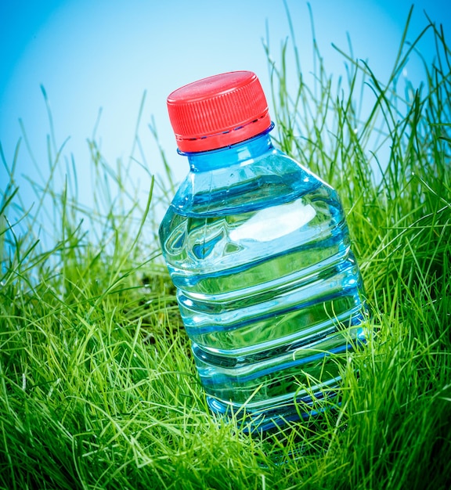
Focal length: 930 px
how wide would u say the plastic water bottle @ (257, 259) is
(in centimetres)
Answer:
Somewhere near 7.2 centimetres.
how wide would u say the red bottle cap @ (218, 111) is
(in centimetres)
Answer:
Somewhere near 3.6 centimetres.
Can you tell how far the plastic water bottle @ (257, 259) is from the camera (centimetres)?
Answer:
I'd estimate 36.7 centimetres.
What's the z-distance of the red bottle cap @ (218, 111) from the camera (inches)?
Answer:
The camera is 13.3 inches from the red bottle cap @ (218, 111).
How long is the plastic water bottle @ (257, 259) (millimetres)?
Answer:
Around 140 millimetres long.
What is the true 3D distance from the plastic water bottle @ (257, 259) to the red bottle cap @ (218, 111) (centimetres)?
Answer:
approx 6.3 centimetres
